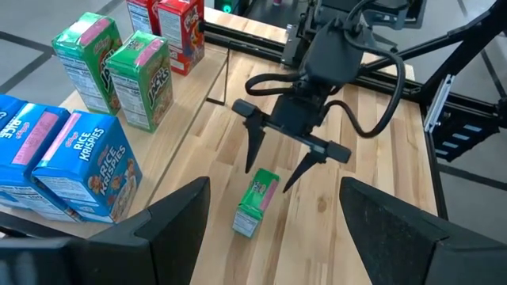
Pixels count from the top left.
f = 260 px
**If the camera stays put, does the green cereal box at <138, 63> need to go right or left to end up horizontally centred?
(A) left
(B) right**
B

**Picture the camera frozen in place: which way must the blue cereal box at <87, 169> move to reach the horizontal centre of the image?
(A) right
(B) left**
A

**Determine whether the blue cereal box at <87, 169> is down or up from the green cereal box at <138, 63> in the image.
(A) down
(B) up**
A

